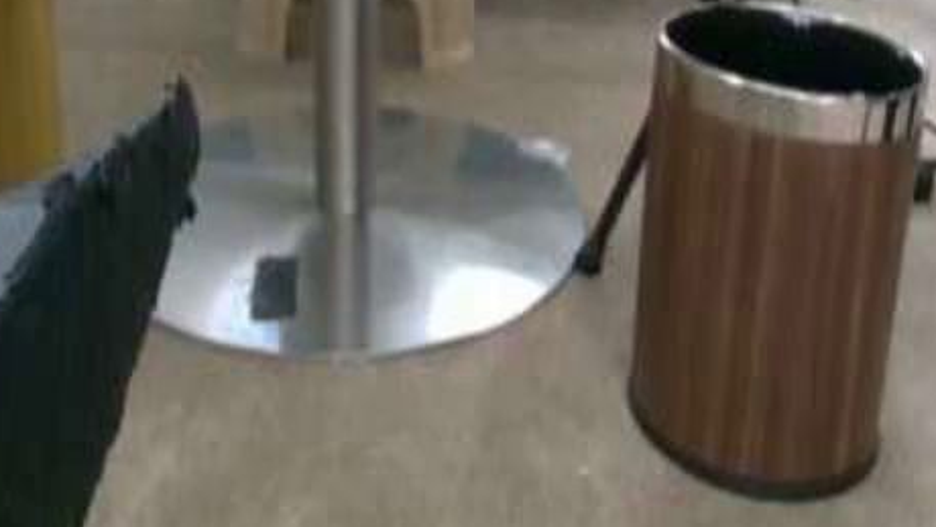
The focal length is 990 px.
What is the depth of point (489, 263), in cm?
102.1
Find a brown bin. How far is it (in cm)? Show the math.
Location: (784, 108)
Edge pixels: (644, 236), (901, 268)
Size in the image = sqrt((901 - 644)^2 + (268 - 236)^2) = 259 px
True size: about 19.4 cm
Distance = focal length * true size / size in the image = 990 * 19.4 / 259 = 74.2 cm
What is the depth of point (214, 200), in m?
1.115
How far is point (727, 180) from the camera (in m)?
0.723
